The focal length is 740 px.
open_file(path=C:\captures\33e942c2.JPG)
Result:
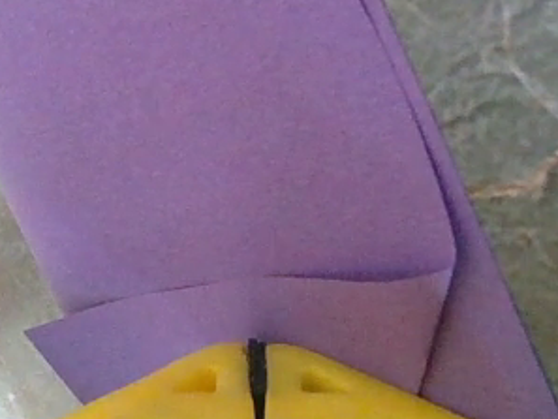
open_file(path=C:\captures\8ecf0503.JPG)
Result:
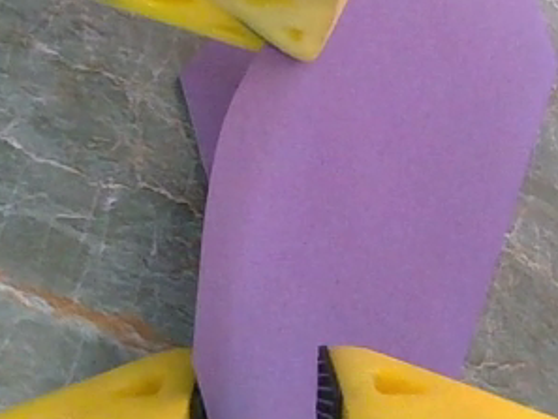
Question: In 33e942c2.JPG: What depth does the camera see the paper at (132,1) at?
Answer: Roughly 0.085 m from the viewpoint.

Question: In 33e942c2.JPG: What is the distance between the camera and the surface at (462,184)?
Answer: 0.064 m.

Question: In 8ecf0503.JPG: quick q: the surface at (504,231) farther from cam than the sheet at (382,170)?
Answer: Yes.

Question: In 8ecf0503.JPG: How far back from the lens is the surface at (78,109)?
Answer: Depth: 0.165 m.

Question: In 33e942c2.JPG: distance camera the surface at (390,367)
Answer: It's 0.080 m away.

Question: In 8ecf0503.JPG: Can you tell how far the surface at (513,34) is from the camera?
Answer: It's about 0.229 m away.

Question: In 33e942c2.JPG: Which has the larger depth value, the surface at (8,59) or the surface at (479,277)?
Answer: The surface at (8,59), I'd say.

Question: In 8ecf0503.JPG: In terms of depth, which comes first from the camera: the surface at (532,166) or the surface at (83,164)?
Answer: The surface at (83,164) is the nearer one.

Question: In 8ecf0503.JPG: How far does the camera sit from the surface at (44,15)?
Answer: About 0.171 m from the camera.

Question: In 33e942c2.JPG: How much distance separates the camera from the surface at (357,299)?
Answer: 0.079 m.

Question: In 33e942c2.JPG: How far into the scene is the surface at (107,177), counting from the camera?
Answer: Estimated at 0.107 m.

